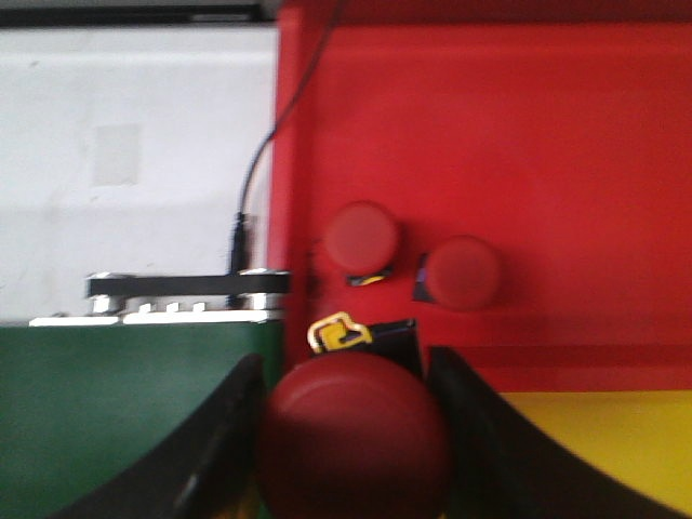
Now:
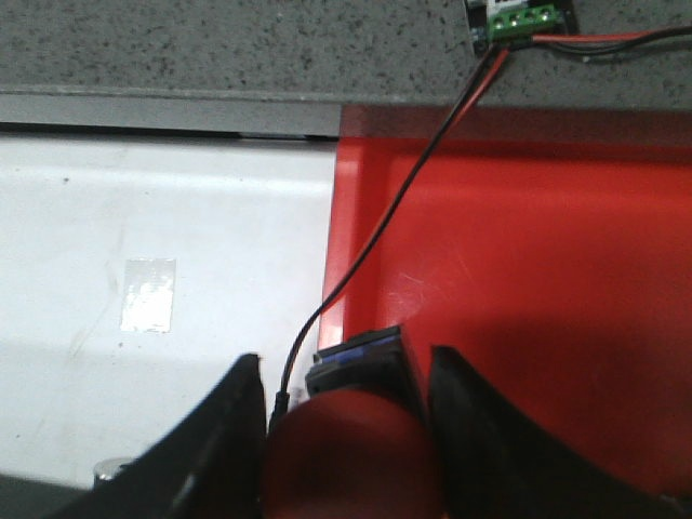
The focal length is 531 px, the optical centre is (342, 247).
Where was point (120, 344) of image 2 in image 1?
[94, 197]
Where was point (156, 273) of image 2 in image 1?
[123, 136]
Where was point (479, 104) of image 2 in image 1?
out of view
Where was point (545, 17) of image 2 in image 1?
out of view
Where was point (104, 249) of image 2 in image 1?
[73, 119]
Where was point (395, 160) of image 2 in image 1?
[324, 27]
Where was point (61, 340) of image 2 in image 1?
[38, 199]
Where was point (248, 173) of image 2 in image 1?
[200, 49]
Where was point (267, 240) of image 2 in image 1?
[220, 102]
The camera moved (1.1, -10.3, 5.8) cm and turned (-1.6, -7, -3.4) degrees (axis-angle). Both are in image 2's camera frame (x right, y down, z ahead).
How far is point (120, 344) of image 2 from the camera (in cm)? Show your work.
Same point in image 1: (94, 197)
Lens distortion: small
With the camera's turn undone = (94, 197) rotated by (1.6, 7, 3.4) degrees = (172, 173)
Shift in y = 173 - 344 = -171 px
Pixels from centre = 173 - 247 = -74 px
Depth = (focal length × move down - pixels from centre × move ahead) / shift = (531 × (-10.3) - (-74) × 5.8) / (-171) = (-5469.3 - (-429.2)) / (-171) = -5040.1 / (-171) = 29.5 cm
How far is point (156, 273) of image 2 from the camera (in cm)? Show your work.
Same point in image 1: (123, 136)
Lens distortion: small
With the camera's turn undone = (123, 136) rotated by (1.6, 7, 3.4) degrees = (201, 115)
Shift in y = 115 - 273 = -158 px
Pixels from centre = 115 - 247 = -132 px
Depth = (focal length × move down - pixels from centre × move ahead) / shift = (531 × (-10.3) - (-132) × 5.8) / (-158) = (-5469.3 - (-765.6)) / (-158) = -4703.7 / (-158) = 29.8 cm
